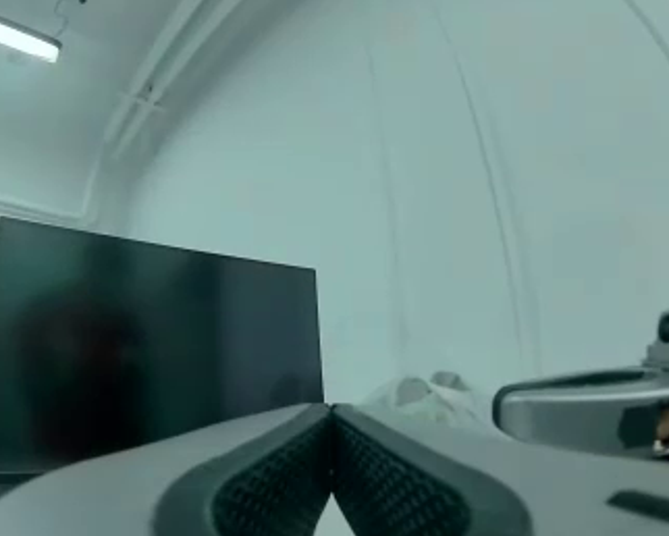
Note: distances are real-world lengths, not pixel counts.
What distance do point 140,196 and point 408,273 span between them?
289.4 centimetres

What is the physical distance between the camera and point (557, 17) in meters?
0.601

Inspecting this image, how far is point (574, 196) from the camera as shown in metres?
0.587

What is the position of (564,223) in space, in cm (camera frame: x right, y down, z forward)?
(50.6, -9.1, 59.9)

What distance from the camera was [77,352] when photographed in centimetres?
36.9

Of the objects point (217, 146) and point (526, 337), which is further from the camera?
point (217, 146)

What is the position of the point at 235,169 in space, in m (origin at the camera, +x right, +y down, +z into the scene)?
(-0.515, -0.513, 1.530)

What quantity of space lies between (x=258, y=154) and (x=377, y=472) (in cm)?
150.1

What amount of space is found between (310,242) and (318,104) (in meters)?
0.583

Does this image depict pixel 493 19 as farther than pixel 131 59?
No

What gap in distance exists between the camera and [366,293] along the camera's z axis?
0.908 m

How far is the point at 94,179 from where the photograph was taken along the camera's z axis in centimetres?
255.8

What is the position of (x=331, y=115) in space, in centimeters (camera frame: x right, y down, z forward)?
(-1.0, -58.7, 111.5)

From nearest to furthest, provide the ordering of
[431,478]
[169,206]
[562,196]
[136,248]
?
[431,478] < [136,248] < [562,196] < [169,206]

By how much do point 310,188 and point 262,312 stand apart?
639mm

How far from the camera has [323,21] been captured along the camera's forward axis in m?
1.256

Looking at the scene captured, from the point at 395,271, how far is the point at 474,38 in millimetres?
754

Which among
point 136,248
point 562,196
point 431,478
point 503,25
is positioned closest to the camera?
point 431,478

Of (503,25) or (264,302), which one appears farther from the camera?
(503,25)

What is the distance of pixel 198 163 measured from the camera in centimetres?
187.6

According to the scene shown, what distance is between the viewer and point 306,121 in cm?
120.4

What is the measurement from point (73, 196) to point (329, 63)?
2.904 m

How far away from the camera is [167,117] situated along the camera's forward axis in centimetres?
255.1
